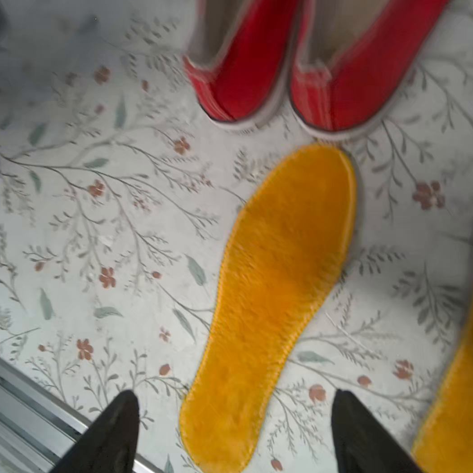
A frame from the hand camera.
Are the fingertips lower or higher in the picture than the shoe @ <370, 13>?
lower

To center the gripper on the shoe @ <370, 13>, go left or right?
right

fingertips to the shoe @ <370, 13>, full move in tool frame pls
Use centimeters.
right by 6.7 cm / up by 11.4 cm / forward by 12.7 cm

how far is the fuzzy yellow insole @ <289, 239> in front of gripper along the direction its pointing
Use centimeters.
~12.4 cm

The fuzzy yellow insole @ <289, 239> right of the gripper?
yes

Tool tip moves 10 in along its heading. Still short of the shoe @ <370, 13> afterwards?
no

